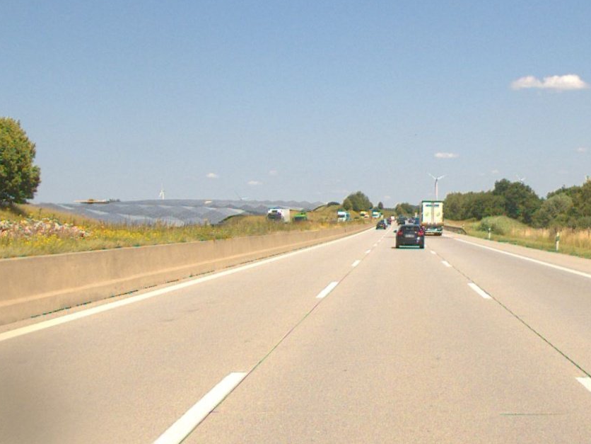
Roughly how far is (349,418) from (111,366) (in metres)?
4.10

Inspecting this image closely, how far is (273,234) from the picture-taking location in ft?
189

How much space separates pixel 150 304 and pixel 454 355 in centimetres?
938

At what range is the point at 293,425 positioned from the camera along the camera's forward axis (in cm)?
877

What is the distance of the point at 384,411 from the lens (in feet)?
30.8

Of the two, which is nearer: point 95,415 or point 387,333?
point 95,415

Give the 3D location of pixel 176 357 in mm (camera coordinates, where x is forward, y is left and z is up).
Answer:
(13260, 1344, -1470)

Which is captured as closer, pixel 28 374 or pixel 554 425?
pixel 554 425

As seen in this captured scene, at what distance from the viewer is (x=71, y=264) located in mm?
21272

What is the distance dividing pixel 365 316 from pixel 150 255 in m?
10.1

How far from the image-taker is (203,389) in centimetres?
1073

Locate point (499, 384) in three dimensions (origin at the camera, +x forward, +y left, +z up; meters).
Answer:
(10.94, -1.98, -1.50)

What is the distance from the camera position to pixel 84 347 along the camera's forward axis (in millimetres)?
14365

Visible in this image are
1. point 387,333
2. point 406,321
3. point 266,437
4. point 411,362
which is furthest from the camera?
point 406,321

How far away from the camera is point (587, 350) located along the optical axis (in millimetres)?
13702

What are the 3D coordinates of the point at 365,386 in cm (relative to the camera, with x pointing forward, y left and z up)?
(1079, -66, -148)

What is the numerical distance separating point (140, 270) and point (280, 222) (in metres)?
38.2

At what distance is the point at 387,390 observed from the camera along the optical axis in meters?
10.5

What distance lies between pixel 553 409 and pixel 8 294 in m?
10.7

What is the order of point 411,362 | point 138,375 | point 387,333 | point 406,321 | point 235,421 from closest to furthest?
point 235,421, point 138,375, point 411,362, point 387,333, point 406,321

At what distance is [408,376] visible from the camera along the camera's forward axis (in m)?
11.4

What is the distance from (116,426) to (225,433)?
888 mm

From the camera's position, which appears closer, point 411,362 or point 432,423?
point 432,423
